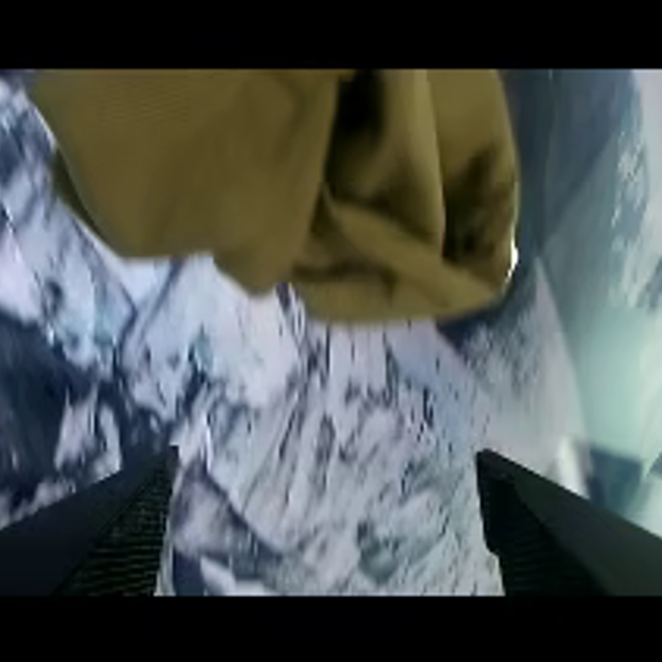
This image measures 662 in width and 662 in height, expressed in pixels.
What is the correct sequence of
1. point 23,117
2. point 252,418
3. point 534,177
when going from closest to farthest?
1. point 23,117
2. point 252,418
3. point 534,177

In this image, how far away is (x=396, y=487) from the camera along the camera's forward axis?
450mm

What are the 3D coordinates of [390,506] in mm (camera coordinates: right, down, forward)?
(36, 105, 450)

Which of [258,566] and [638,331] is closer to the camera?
[258,566]

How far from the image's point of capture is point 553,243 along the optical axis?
551 millimetres

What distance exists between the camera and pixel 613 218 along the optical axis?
0.622 m

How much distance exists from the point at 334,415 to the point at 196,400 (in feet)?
0.309

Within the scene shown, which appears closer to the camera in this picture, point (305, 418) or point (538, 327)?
point (305, 418)

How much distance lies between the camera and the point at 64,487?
0.929 ft

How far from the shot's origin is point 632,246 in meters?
0.661

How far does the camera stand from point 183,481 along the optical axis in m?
0.325

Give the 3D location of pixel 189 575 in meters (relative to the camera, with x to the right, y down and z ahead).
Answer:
(-0.064, 0.110, 0.336)

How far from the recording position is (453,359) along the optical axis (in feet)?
1.554

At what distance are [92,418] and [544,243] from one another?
36.4cm

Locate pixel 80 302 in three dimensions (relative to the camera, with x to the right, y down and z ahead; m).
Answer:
(-0.093, -0.010, 0.277)

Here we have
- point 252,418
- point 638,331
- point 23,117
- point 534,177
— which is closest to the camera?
point 23,117

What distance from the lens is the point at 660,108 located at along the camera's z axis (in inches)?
25.92

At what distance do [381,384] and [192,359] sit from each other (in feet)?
0.444

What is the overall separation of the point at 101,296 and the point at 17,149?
0.199 ft

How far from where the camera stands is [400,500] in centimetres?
45.6

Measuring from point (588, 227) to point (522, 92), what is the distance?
0.495 feet

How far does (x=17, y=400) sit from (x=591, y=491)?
1.848 feet

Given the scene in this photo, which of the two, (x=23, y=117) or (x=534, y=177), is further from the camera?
(x=534, y=177)
